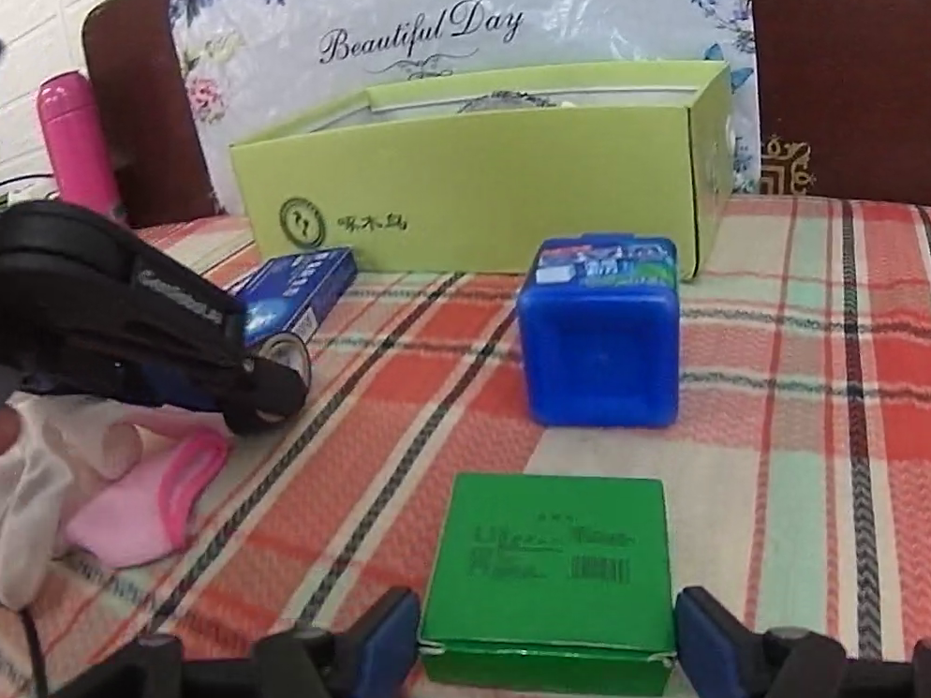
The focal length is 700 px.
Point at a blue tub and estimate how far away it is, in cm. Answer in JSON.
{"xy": [600, 335], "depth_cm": 23.1}
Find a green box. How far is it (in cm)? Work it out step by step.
Pixel: (551, 573)
Opposite edges: (430, 578), (673, 588)
Span in pixels = √((673 - 430)² + (588 - 578)²) = 243 px
True span ≈ 4.8 cm
Distance from the camera = focal length · true span / span in pixels = 700 · 4.8 / 243 = 13.8 cm
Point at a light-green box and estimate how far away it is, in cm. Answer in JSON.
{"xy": [476, 191], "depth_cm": 33.8}
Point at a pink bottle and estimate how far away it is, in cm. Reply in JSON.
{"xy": [73, 144], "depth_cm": 53.1}
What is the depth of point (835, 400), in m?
0.249
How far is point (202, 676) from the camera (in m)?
0.082
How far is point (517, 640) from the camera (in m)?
0.126
